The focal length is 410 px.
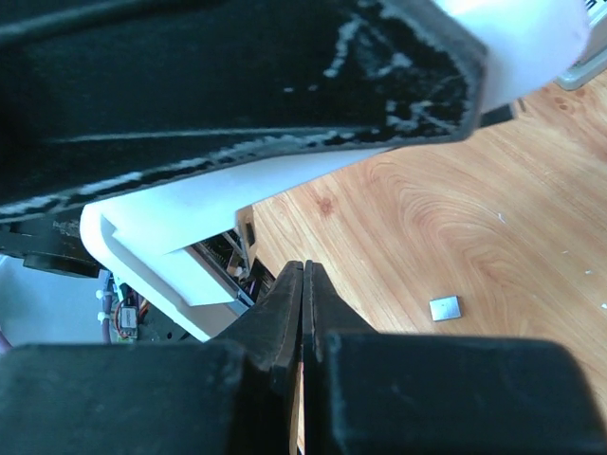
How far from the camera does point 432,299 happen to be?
254 mm

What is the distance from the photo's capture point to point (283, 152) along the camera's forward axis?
0.06 m

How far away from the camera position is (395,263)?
273mm

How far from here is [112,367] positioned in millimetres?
33

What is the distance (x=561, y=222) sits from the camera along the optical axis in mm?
224

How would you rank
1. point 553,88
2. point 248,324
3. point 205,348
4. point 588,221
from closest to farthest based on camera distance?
point 205,348
point 248,324
point 588,221
point 553,88

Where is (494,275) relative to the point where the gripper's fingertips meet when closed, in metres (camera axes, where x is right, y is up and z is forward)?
(0.118, -0.011, 0.087)

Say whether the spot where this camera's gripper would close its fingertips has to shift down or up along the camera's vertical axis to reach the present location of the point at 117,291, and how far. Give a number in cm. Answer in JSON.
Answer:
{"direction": "down", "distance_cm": 5.2}

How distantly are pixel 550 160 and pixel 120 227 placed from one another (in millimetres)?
234

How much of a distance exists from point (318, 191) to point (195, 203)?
23.9cm

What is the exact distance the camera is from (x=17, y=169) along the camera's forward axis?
0.199 ft

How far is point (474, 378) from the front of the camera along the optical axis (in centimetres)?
3.2

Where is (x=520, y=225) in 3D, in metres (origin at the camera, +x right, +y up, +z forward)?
(0.126, 0.001, 0.236)

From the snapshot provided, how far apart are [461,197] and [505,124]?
53 mm

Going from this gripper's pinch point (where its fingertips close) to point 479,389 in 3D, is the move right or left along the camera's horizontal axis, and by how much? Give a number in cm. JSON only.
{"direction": "right", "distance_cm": 2.0}

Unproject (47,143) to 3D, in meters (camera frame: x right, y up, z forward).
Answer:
(-0.039, 0.013, 0.062)

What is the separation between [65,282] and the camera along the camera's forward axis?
514mm

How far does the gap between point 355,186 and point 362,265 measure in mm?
62

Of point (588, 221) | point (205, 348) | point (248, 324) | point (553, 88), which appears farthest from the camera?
point (553, 88)

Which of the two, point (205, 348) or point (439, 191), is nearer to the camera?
point (205, 348)

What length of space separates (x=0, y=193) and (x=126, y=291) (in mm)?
405

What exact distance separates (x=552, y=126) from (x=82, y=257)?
33.5 centimetres

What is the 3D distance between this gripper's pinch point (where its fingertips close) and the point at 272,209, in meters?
0.20

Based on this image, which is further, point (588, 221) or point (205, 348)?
point (588, 221)

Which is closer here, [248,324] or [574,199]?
[248,324]

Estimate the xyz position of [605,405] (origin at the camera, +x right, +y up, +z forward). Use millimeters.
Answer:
(145, -85, 194)

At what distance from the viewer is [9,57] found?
0.05 meters
